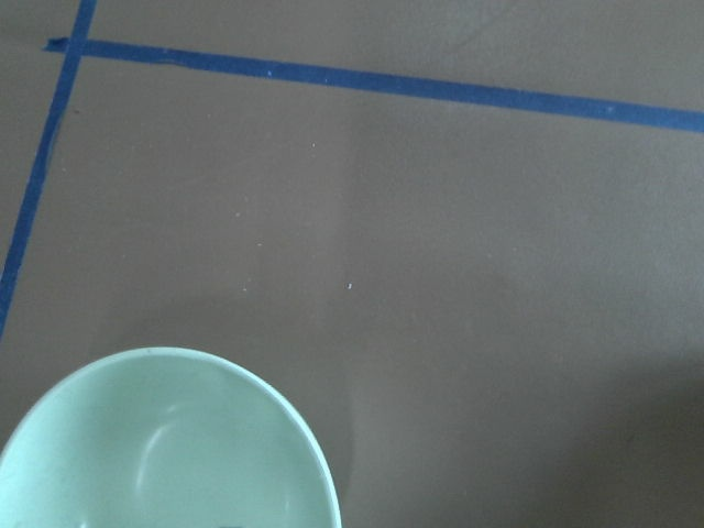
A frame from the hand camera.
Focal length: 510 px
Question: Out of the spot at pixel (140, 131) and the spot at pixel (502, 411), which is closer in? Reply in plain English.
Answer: The spot at pixel (502, 411) is in front.

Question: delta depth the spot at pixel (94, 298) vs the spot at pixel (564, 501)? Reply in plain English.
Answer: That's about 3.7 centimetres.

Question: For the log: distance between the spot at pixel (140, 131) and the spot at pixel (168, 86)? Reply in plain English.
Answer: Roughly 2.9 centimetres.

